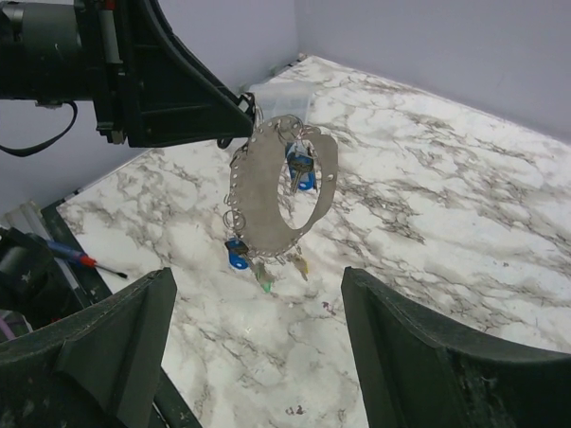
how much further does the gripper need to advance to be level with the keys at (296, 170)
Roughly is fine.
approx. 0.14 m

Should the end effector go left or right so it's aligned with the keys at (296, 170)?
right

